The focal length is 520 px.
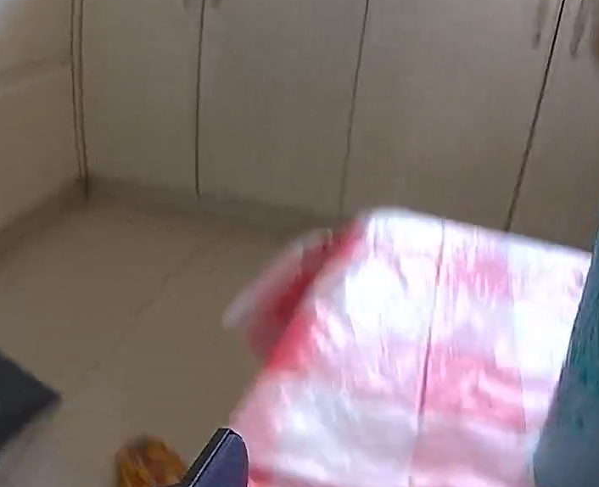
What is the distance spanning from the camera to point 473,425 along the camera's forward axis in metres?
0.228

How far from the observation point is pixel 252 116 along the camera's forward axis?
115.6 cm

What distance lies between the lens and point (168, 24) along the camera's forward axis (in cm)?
111.5

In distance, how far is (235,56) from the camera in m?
1.102

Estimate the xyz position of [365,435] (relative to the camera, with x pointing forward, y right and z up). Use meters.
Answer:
(0.222, 0.027, -0.086)

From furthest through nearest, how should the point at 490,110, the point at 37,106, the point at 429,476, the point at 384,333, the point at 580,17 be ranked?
the point at 37,106 → the point at 490,110 → the point at 580,17 → the point at 384,333 → the point at 429,476

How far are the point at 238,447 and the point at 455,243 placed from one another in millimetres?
307

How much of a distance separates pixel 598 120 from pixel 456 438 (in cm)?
90.9

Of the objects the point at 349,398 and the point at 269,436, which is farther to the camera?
the point at 349,398

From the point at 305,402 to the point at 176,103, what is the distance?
3.575 ft

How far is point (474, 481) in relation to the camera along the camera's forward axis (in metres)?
0.199

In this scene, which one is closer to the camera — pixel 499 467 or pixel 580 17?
pixel 499 467

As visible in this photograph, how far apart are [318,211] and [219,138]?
294mm

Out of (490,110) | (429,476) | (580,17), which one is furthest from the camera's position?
(490,110)

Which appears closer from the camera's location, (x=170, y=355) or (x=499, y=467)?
(x=499, y=467)

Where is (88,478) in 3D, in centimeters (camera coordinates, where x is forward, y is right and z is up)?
(66.3, -32.5, -32.1)

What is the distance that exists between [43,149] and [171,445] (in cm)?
86.0

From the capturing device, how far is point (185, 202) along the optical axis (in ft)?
4.356

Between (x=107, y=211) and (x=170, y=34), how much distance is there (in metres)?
0.494

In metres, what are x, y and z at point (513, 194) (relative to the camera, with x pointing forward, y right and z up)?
(1.035, 0.447, 0.109)

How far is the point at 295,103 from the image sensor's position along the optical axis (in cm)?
111.0

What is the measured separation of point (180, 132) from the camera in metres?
1.235

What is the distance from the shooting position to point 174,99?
1.198 meters
